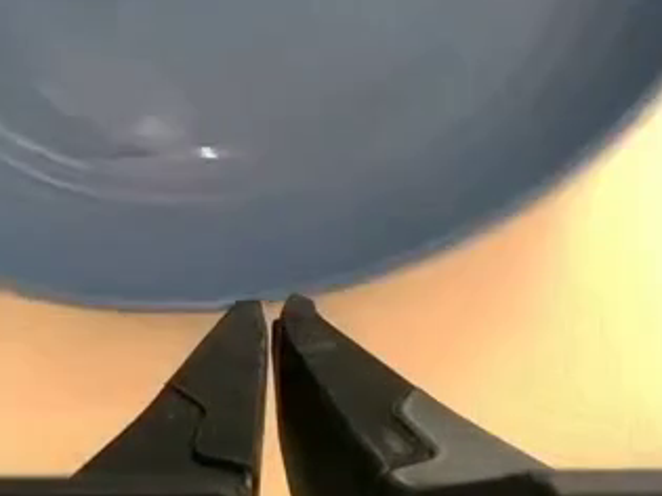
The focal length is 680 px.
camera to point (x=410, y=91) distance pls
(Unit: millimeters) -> About 159 millimeters
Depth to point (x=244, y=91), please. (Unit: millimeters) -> About 159 millimeters
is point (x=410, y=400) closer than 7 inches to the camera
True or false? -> True
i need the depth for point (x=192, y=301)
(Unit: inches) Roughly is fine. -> About 5 inches
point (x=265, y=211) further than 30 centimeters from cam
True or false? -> False
